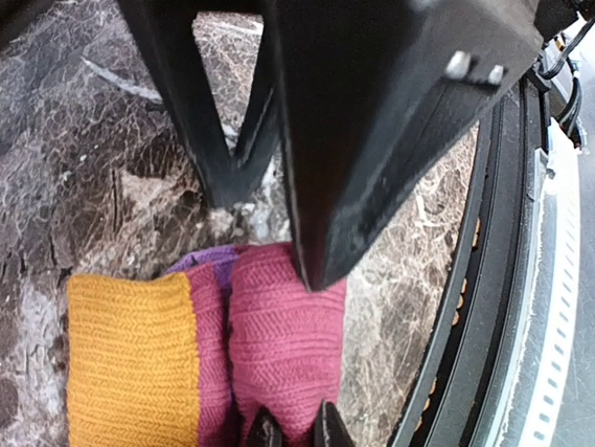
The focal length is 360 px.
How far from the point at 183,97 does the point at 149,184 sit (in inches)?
1.69

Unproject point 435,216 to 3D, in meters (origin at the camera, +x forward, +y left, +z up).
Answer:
(0.160, -0.065, 0.004)

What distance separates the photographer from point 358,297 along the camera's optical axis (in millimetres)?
132

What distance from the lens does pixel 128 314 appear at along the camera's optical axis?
0.279 feet

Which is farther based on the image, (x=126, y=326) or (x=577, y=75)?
(x=577, y=75)

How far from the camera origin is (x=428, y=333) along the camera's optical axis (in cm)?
14.0

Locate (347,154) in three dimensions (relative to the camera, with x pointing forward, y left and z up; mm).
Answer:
(48, -7, 9)

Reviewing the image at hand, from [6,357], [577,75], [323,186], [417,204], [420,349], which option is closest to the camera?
[323,186]

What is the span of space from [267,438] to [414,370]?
0.277 feet

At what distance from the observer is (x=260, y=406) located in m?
0.081

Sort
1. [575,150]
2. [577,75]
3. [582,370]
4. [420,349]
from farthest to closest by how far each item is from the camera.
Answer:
1. [577,75]
2. [575,150]
3. [582,370]
4. [420,349]

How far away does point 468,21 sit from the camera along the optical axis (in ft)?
0.111

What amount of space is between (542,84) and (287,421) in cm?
34.4

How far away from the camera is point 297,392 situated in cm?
7.9

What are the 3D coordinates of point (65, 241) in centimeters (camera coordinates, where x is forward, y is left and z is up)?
(9.7, 7.3, -0.5)

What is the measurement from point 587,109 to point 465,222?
0.350m

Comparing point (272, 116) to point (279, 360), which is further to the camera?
point (272, 116)

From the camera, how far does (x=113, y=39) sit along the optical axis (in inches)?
4.81

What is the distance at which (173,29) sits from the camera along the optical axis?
2.70 inches

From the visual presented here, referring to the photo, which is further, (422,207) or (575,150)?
(575,150)

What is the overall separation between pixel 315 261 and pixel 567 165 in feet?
0.933

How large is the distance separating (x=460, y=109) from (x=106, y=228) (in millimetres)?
104

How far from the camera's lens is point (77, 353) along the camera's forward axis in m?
0.080
